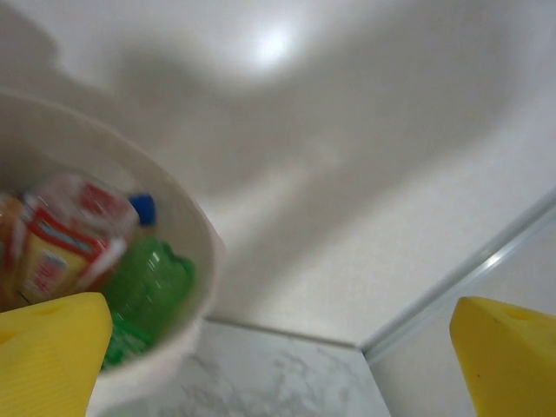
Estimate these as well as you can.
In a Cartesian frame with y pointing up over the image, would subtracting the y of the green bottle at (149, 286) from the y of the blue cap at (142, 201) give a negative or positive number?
positive
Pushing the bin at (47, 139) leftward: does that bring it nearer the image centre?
no
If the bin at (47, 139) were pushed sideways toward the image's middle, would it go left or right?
right
